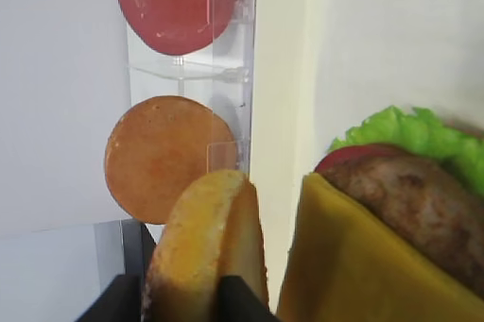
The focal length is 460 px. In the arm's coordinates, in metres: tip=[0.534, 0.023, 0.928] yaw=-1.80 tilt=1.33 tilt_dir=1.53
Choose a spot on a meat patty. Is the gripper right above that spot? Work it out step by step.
Meat patty: pixel (419, 204)
Going straight down, the gripper lands at: (390, 264)
Gap right in the picture ≈ -0.002 m
Gap up in the picture ≈ 0.019 m
Picture right, in the arm's axes = (cos(yaw), sin(yaw)) = (cos(-1.80), sin(-1.80)) = (-0.227, -0.974)
Picture up, in the arm's axes = (-sin(yaw), cos(yaw)) = (0.974, -0.227)
Move = gap right × picture right + gap up × picture up = -0.002 × (-0.227, -0.974) + 0.019 × (0.974, -0.227) = (0.019, -0.002) m
Target = tip + move = (0.534, 0.023) + (0.019, -0.002) = (0.553, 0.021) m
Distance to move = √(0.019² + (-0.002)²) = 0.019 m
Lined up (within 0.02 m)? 0.019 < 0.02, so yes
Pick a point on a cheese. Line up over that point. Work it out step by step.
Cheese: pixel (362, 294)
Going straight down, the gripper lands at: (390, 264)
Gap right in the picture ≈ -0.006 m
Gap up in the picture ≈ -0.016 m
Picture right, in the arm's axes = (cos(yaw), sin(yaw)) = (cos(-1.80), sin(-1.80)) = (-0.227, -0.974)
Picture up, in the arm's axes = (-sin(yaw), cos(yaw)) = (0.974, -0.227)
Move = gap right × picture right + gap up × picture up = -0.006 × (-0.227, -0.974) + (-0.016) × (0.974, -0.227) = (-0.014, 0.009) m
Target = tip + move = (0.534, 0.023) + (-0.014, 0.009) = (0.520, 0.032) m
Distance to move = √((-0.014)² + 0.009²) = 0.017 m
Lined up before moving (within 0.02 m)? 0.017 < 0.02, so yes
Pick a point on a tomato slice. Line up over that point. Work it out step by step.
Tomato slice: pixel (353, 155)
Going straight down, the gripper lands at: (390, 264)
Gap right in the picture ≈ -0.041 m
Gap up in the picture ≈ 0.015 m
Picture right, in the arm's axes = (cos(yaw), sin(yaw)) = (cos(-1.80), sin(-1.80)) = (-0.227, -0.974)
Picture up, in the arm's axes = (-sin(yaw), cos(yaw)) = (0.974, -0.227)
Move = gap right × picture right + gap up × picture up = -0.041 × (-0.227, -0.974) + 0.015 × (0.974, -0.227) = (0.024, 0.037) m
Target = tip + move = (0.534, 0.023) + (0.024, 0.037) = (0.558, 0.060) m
Distance to move = √(0.024² + 0.037²) = 0.044 m
Lined up before moving (within 0.02 m)? 0.044 ≥ 0.02, so no
